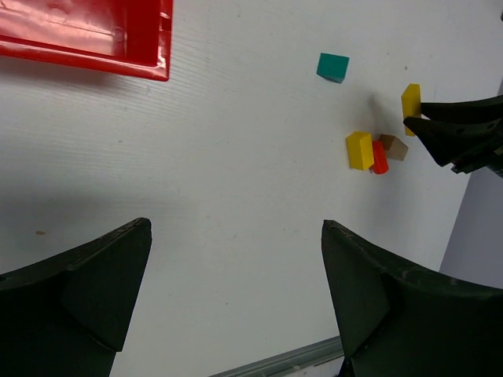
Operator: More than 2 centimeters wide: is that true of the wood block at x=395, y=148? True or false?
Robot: True.
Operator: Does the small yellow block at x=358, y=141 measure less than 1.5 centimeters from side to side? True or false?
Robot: False.
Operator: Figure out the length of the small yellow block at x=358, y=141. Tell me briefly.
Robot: Around 5.5 centimeters, longest side.
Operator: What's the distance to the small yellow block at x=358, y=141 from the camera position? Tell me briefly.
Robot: Approximately 42.6 centimeters.
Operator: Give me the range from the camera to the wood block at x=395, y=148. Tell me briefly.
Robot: Approximately 47.7 centimeters.
